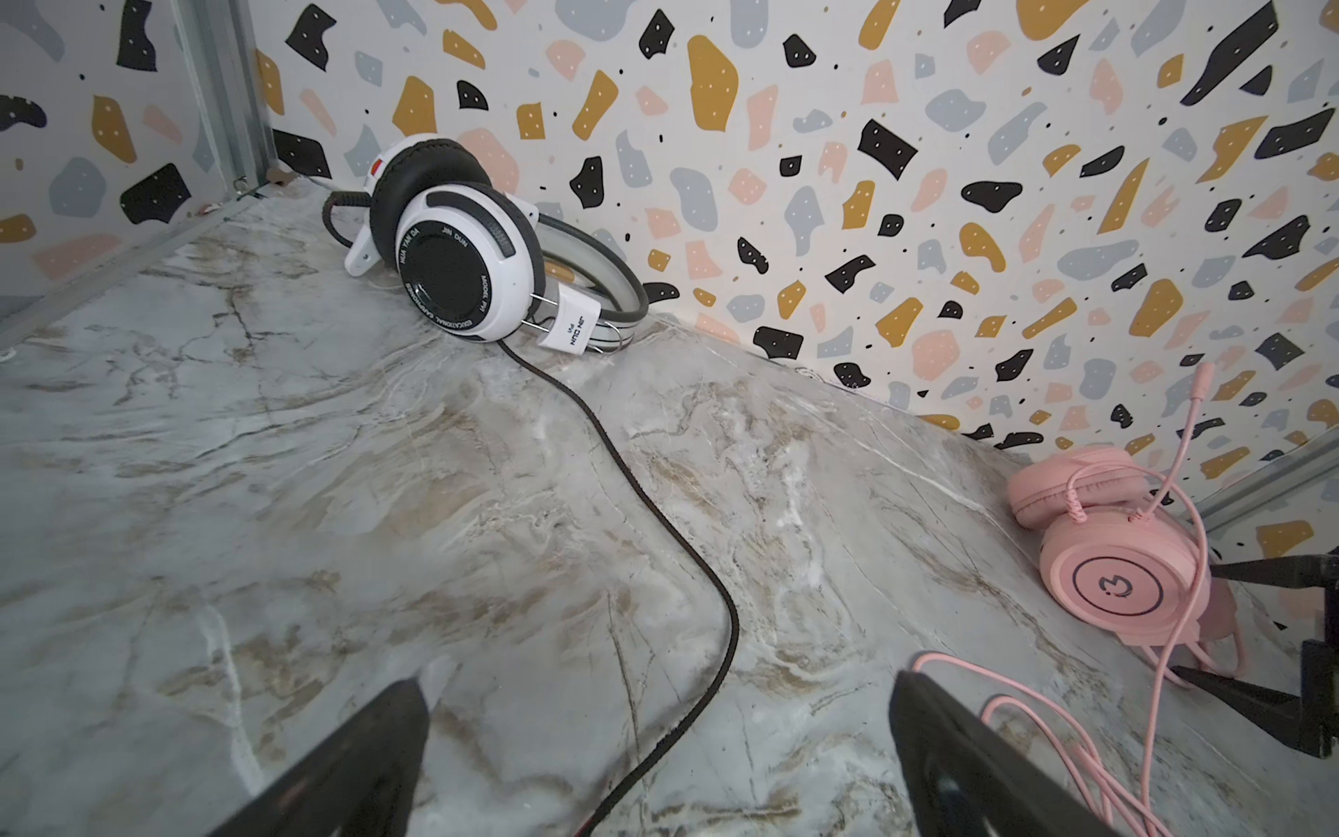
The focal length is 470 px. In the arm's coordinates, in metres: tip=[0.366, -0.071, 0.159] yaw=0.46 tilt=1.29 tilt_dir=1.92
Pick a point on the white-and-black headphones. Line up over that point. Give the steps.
White-and-black headphones: pixel (464, 267)
Going straight down, the gripper lands: below the image
Gap right in the image ≈ -0.104 m
Gap up in the image ≈ 0.261 m
Image right, in the arm's axes = (cos(yaw), sin(yaw)) = (cos(0.46), sin(0.46)) = (0.896, 0.444)
Image up, in the arm's axes = (-sin(yaw), cos(yaw)) = (-0.444, 0.896)
Move = gap right * image right + gap up * image up = -0.104 * (0.896, 0.444) + 0.261 * (-0.444, 0.896) = (-0.209, 0.188) m
New position = tip + move = (0.366, -0.071) + (-0.209, 0.188) = (0.157, 0.117) m
Distance to move = sqrt((-0.209)^2 + 0.188^2) = 0.281 m
Lined up before the move (within 0.02 m)? 0.281 >= 0.02, so no
